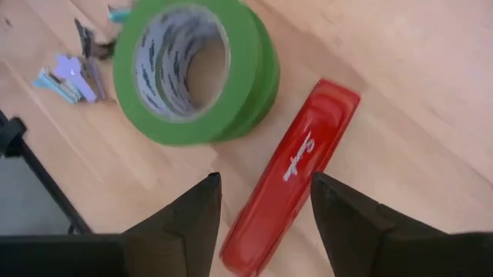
Compute the distance along the gripper's forward axis from the finger tips to the green tape roll at (192, 73).
Around 6.7 inches.
Compute the distance along the gripper's forward axis from the finger tips to the red stapler at (296, 166).
Around 2.2 inches.
Is the red stapler at (296, 166) on the gripper's right or left side?
Right.
For alignment with the green tape roll at (192, 73), how much vertical motion in the tool frame does the gripper need?
Up: 1.2 inches.
gripper has to go right for the green tape roll at (192, 73)? Write 1 for yes and 0 for no.
0
